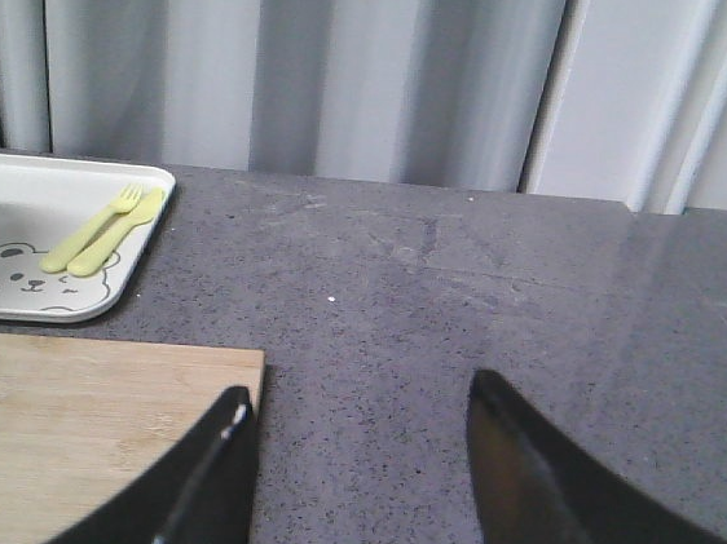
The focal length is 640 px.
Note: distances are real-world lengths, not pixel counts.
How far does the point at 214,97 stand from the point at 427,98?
24.0cm

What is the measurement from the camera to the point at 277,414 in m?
0.413

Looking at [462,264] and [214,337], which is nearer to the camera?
[214,337]

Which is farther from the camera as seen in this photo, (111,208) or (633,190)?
(633,190)

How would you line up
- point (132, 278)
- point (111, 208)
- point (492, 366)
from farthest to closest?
point (111, 208), point (132, 278), point (492, 366)

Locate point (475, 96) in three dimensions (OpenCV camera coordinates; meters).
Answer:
(0.125, -0.197, 0.709)

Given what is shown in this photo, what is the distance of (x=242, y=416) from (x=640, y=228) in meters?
0.696

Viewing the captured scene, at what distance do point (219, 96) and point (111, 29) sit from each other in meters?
0.128

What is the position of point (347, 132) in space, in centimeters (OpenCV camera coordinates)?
(-1.9, -16.1, 72.9)

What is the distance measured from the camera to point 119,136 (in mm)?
744

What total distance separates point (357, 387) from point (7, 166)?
463mm

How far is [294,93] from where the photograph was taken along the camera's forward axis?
2.311 ft

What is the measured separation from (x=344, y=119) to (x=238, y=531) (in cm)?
66.4

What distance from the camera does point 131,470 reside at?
0.347 meters

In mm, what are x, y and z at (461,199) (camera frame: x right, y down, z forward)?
(112, -83, 727)

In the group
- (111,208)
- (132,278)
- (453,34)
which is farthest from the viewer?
(453,34)

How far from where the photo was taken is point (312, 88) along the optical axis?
0.701 meters

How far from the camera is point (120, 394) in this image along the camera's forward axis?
1.286 feet

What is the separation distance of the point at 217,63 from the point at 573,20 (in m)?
0.379

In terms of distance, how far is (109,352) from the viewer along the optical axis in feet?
1.383

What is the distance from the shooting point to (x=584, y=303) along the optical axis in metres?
0.569

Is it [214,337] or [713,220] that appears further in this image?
[713,220]

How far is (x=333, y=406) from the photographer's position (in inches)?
16.83
